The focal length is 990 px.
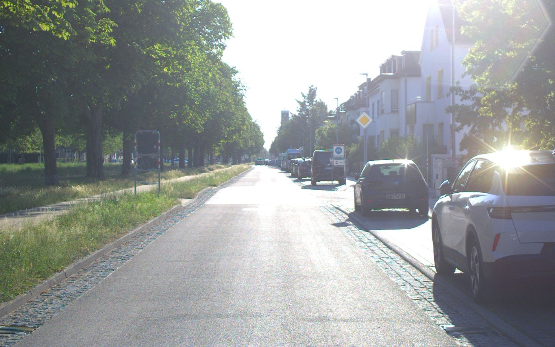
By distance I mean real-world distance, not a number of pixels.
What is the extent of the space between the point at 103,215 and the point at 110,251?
6.01m

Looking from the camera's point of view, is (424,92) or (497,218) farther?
(424,92)

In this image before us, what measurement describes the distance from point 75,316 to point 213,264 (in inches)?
182

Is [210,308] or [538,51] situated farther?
[538,51]

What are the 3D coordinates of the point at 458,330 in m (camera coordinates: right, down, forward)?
(1.73, 1.51, 9.37)

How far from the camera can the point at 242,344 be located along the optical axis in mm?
8363

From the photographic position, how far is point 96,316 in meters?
10.1

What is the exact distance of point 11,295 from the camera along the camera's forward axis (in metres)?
10.6

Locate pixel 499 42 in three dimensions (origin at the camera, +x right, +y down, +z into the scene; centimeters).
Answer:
(577, -327, 2557)

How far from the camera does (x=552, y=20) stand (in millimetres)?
23188

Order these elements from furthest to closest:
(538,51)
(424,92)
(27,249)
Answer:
(424,92), (538,51), (27,249)

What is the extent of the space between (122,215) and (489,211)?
40.2 ft

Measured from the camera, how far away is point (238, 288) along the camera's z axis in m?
11.9

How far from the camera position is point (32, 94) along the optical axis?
3501cm

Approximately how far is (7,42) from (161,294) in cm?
2034

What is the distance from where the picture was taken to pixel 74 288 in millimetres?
12185

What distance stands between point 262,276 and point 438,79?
48811 millimetres

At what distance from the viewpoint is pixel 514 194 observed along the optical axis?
10076 millimetres

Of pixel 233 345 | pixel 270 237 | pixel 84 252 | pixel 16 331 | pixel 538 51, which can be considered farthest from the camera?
pixel 538 51

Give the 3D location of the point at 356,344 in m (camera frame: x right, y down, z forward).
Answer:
(0.69, 1.48, 8.44)

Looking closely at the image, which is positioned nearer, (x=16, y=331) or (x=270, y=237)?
(x=16, y=331)

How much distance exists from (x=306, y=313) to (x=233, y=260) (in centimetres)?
496

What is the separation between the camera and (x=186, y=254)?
1609 centimetres
